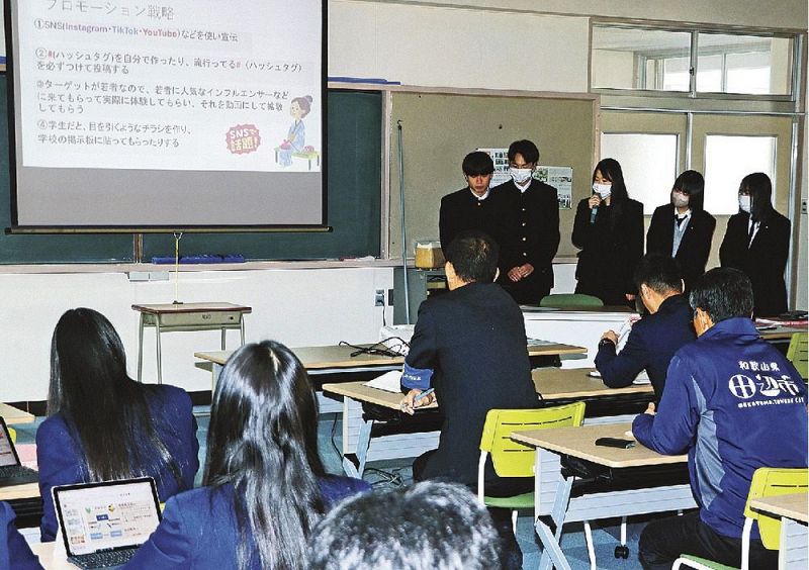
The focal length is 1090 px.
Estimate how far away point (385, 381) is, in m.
4.441
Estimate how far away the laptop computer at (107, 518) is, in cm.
228.3
